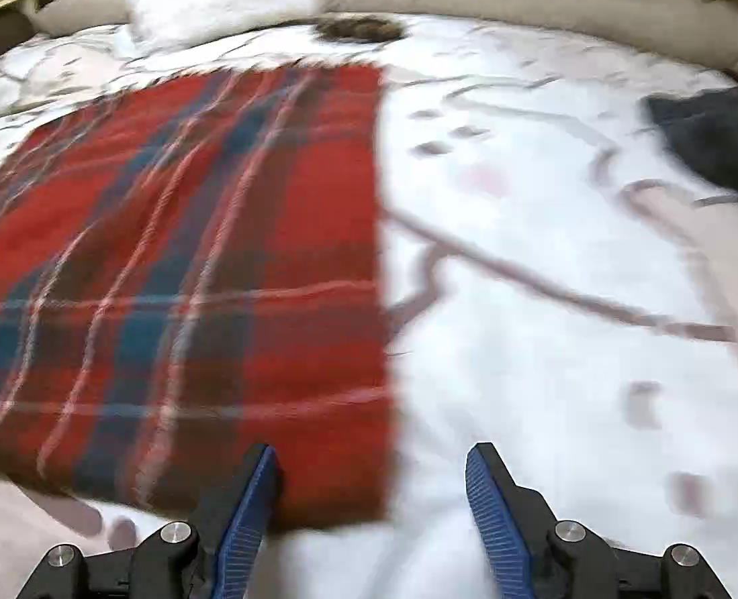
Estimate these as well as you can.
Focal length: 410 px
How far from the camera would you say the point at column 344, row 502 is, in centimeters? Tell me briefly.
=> That's 12.5 centimetres.
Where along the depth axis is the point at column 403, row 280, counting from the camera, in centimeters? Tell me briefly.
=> The depth is 20.4 centimetres.
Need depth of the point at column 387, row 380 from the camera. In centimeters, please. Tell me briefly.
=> It's 16.2 centimetres away.
